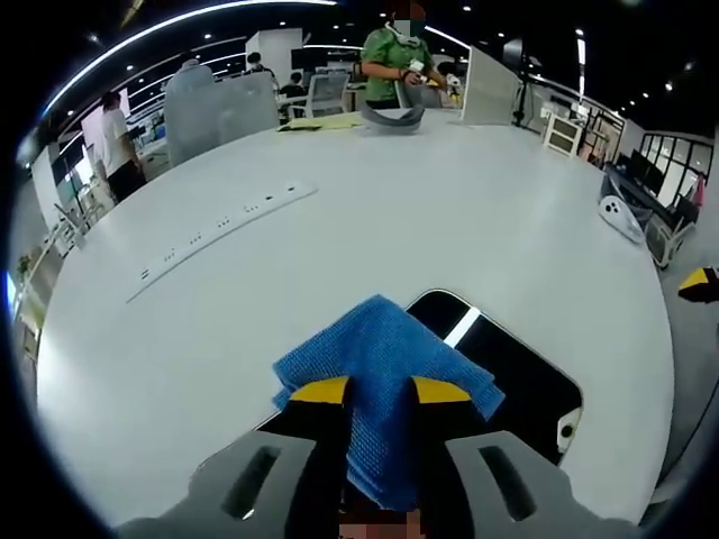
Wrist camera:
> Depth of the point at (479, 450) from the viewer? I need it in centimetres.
about 5.1 cm
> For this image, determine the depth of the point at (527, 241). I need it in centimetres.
about 23.9 cm
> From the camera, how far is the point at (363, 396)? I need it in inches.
about 4.4 in
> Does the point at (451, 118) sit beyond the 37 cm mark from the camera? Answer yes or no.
yes
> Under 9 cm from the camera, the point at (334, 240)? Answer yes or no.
no
